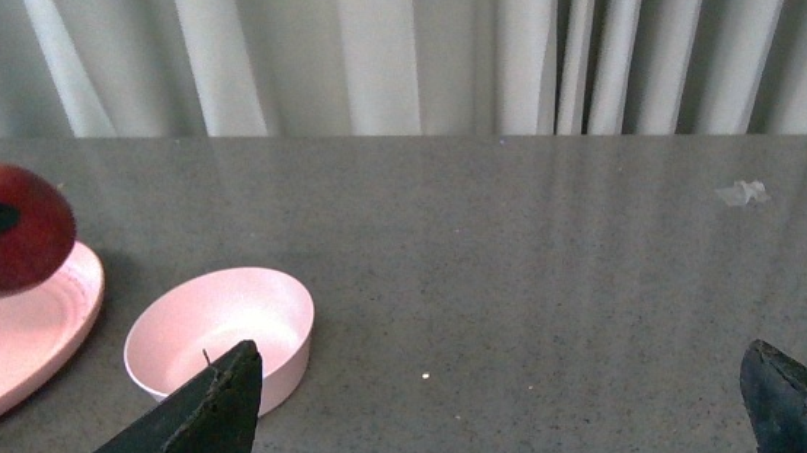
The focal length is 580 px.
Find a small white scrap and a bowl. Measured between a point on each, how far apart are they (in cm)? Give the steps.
Small white scrap: pixel (739, 194), depth ≈ 60.2 cm
Bowl: pixel (222, 308), depth ≈ 42.6 cm
Difference across the image ≈ 47.7 cm
Depth difference = 60.2 − 42.6 = 17.6 cm
Distance = √(difference across the image² + depth difference²) = √(47.7² + 17.6²) = 50.8 cm
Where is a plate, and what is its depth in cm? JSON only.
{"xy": [37, 328], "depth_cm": 43.6}
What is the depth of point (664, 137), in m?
0.724
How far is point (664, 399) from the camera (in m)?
0.377
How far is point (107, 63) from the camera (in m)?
0.679
